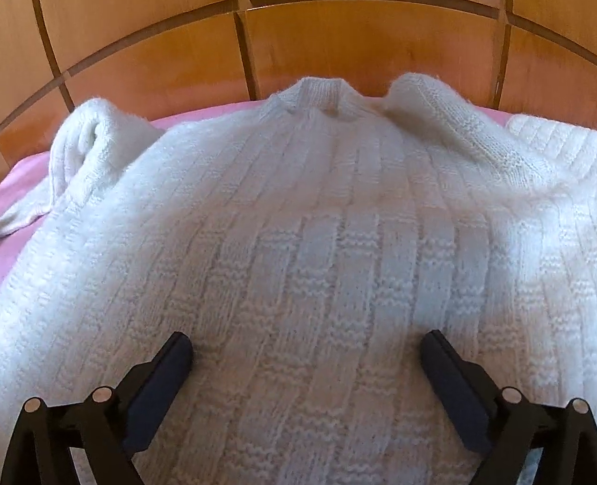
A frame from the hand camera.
**If you measured straight from the point at 403,170 to the point at 201,464 with a ruler, what would you get?**
Estimated: 7.4 inches.

**What's the distance to the point at 403,170 from the camera position?**
About 6.8 inches from the camera.

**Give the depth of the white sweater at 305,248 relative to the camera.**
Its depth is about 4.9 inches.

**How far back from the lens is the point at 420,196?**
I'd estimate 5.9 inches.

**How far is it from the white sweater at 305,248 over to the point at 87,324?**
Roughly 4.8 inches in a straight line.

